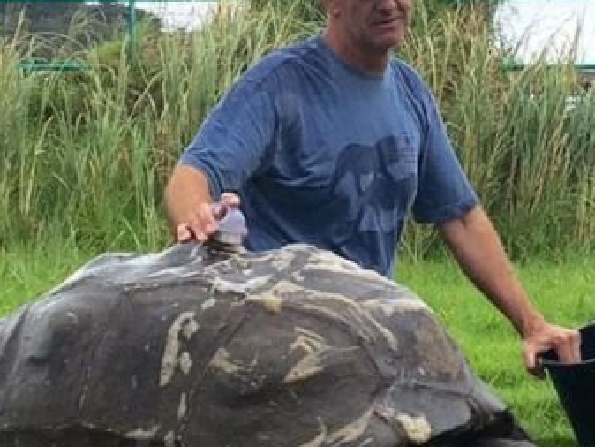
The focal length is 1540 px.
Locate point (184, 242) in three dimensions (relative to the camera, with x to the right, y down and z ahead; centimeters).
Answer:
(-28, 5, 381)

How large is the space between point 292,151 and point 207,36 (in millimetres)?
6878

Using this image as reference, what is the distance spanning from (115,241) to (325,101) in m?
5.25

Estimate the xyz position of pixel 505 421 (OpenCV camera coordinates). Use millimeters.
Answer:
(502, 477, 3702)

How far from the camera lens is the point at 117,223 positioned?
995 centimetres

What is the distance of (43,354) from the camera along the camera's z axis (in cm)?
360

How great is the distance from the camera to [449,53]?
1152 cm

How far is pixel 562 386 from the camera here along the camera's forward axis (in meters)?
4.77

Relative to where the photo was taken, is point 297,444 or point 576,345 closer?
point 297,444

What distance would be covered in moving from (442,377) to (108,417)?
2.45 feet

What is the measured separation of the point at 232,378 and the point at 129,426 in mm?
254

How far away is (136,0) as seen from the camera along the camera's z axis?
13374 millimetres

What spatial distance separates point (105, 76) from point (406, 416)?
28.8 feet

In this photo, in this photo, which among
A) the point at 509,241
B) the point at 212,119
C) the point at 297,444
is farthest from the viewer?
the point at 509,241

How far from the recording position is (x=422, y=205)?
5.09 metres

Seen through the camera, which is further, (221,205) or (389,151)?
(389,151)

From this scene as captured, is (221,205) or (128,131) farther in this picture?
(128,131)

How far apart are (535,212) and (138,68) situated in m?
3.35

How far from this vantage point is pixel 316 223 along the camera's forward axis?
4.65m

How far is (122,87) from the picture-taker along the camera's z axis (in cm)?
1138

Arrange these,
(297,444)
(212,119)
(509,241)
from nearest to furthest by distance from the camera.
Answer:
1. (297,444)
2. (212,119)
3. (509,241)

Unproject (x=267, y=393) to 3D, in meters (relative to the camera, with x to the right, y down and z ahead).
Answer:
(-0.06, 0.36, 3.29)

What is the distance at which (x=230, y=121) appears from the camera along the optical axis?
4.48 m
